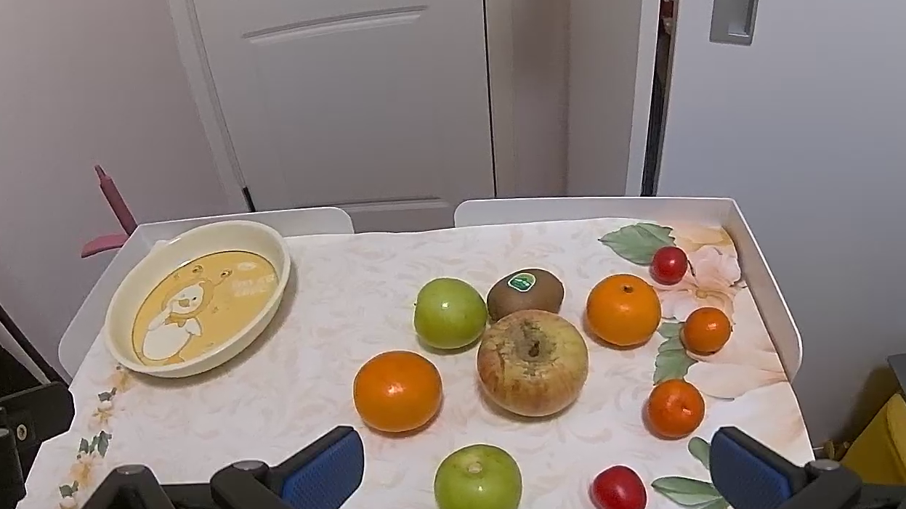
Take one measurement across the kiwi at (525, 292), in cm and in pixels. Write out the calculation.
Physical span ≈ 6.1 cm
Endpoints: (487, 298), (563, 287)
Span in pixels = √((563 − 487)² + (298 − 287)²) = 77 px
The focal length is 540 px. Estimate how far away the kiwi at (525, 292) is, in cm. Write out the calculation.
Distance = focal length × physical span ÷ span in pixels = 540 × 6.1 ÷ 77 = 42.8 cm
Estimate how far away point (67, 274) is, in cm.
78.3
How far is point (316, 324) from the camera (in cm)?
44.1
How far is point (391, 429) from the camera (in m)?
0.348
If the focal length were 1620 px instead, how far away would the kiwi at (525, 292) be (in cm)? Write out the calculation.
Distance = focal length × physical span ÷ span in pixels = 1620 × 6.1 ÷ 77 = 128.3 cm
